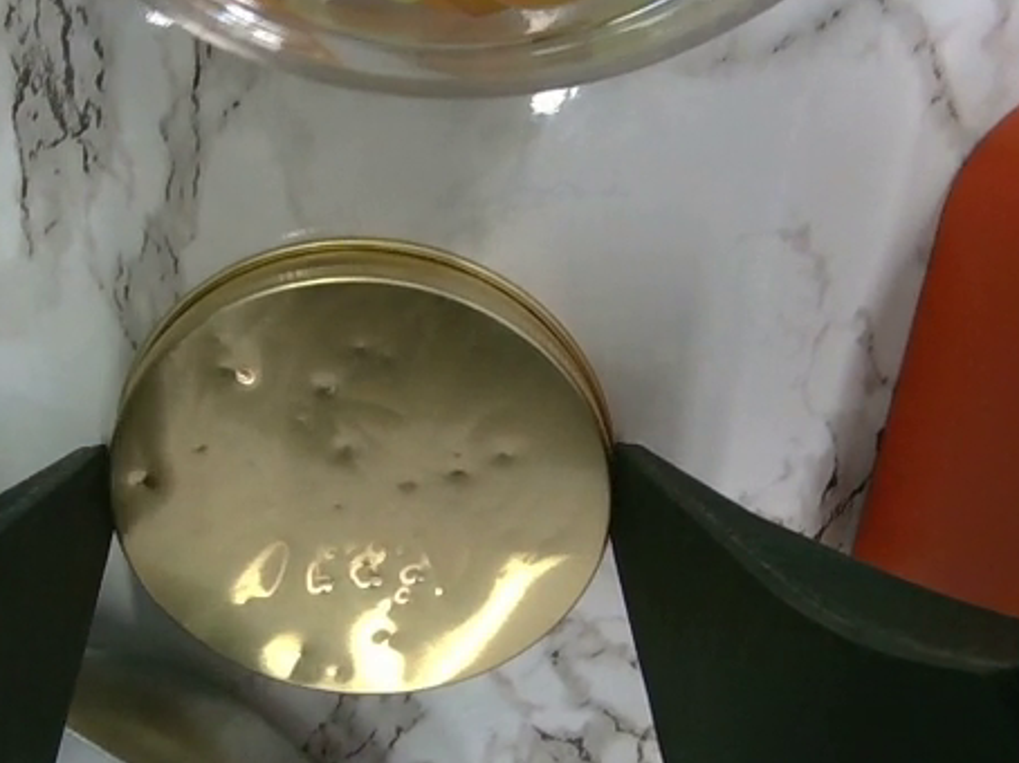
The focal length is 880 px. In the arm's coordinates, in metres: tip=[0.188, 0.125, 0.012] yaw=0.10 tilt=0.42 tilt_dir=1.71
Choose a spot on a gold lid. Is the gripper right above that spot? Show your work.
Gold lid: at (360, 436)
Where the gripper would land: (358, 466)
Error right in the picture ≈ 0.001 m
Error up in the picture ≈ 0.012 m
Picture right, in the arm's axes = (cos(yaw), sin(yaw)) = (cos(0.10), sin(0.10)) = (0.995, 0.100)
Picture up, in the arm's axes = (-sin(yaw), cos(yaw)) = (-0.100, 0.995)
Move = error right × picture right + error up × picture up = 0.001 × (0.995, 0.100) + 0.012 × (-0.100, 0.995) = (0.000, 0.012) m
New position = tip + move = (0.188, 0.125) + (0.000, 0.012) = (0.188, 0.137) m
Length of the move = √(0.000² + 0.012²) = 0.012 m
Lined up (within 0.02 m)? 0.012 < 0.02, so yes
